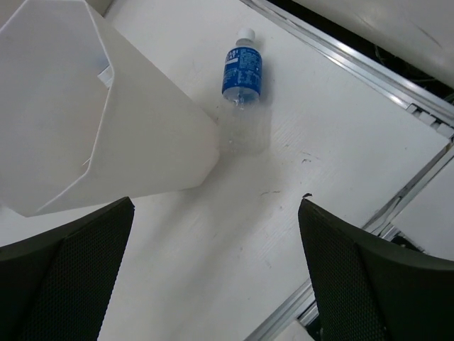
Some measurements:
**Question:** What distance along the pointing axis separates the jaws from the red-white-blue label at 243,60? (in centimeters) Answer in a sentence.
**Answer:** In the gripper's forward direction, the gap from the tips to the red-white-blue label at 243,60 measures 32.7 centimeters.

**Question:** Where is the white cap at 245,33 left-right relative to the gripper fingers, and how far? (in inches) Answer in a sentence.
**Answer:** The side-to-side move that centers the gripper on the white cap at 245,33 is 1.4 inches right.

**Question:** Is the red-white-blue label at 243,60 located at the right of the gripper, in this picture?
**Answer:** yep

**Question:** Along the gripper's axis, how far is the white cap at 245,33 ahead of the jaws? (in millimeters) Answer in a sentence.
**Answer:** Along the gripper's pointing direction, the white cap at 245,33 lies ahead of the fingertips by 422 millimeters.

